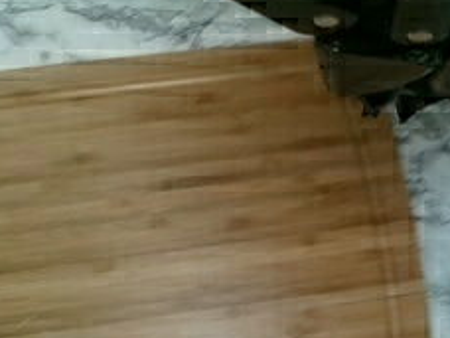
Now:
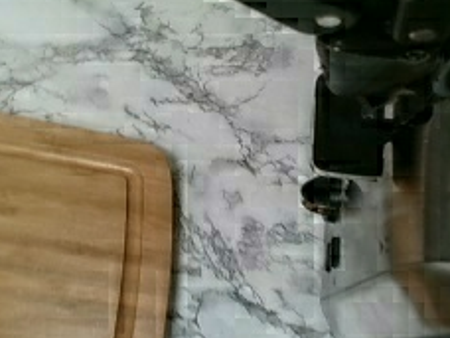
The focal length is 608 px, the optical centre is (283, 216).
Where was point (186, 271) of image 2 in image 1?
[400, 140]
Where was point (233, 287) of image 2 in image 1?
[443, 143]
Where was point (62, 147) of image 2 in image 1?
[266, 63]
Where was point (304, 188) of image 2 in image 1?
out of view
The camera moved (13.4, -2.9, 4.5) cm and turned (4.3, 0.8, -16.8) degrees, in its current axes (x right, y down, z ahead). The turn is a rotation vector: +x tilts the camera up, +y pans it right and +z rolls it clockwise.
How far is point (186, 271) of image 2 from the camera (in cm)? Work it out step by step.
In image 1: (400, 140)
Lens distortion: small
With the camera's turn undone = (400, 140) rotated by (-4.3, -0.8, 16.8) degrees = (401, 221)
Shift in x = 401 - 186 = 215 px
Pixels from centre = 401 - 283 = 118 px
Depth = (focal length * move right - pixels from centre * move ahead) / shift = (608 * 13.4 - 118 * 4.5) / 215 = (8147.2 - 531) / 215 = 7616.2 / 215 = 35.4 cm
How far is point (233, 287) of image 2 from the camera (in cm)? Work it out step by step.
In image 1: (443, 143)
Lens distortion: small
With the camera's turn undone = (443, 143) rotated by (-4.3, -0.8, 16.8) degrees = (441, 236)
Shift in x = 441 - 233 = 208 px
Pixels from centre = 441 - 283 = 158 px
Depth = (focal length * move right - pixels from centre * move ahead) / shift = (608 * 13.4 - 158 * 4.5) / 208 = (8147.2 - 711) / 208 = 7436.2 / 208 = 35.8 cm
